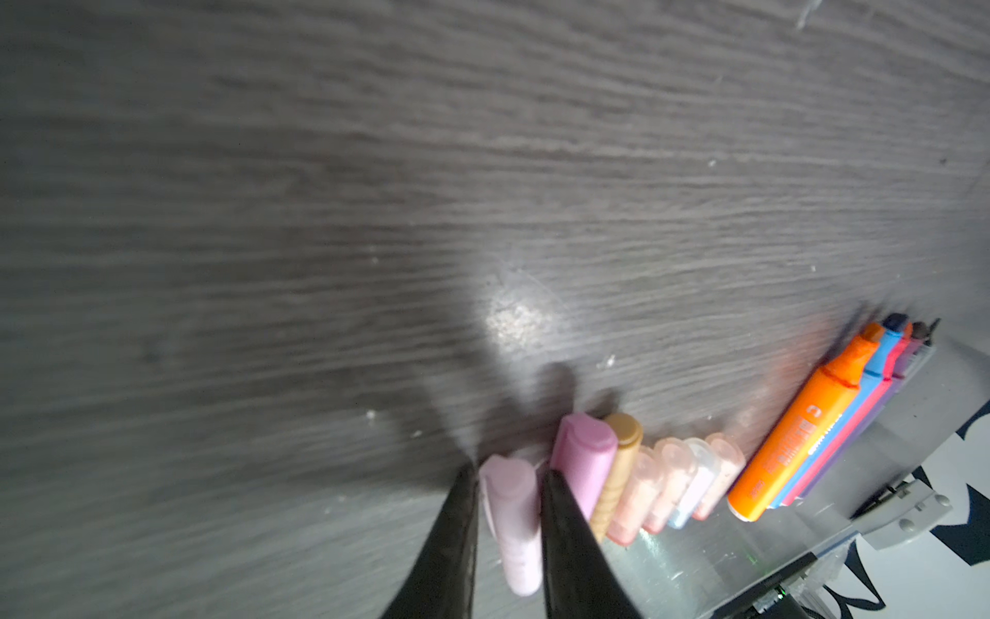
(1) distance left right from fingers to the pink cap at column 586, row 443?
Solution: From here, 2.1 centimetres right.
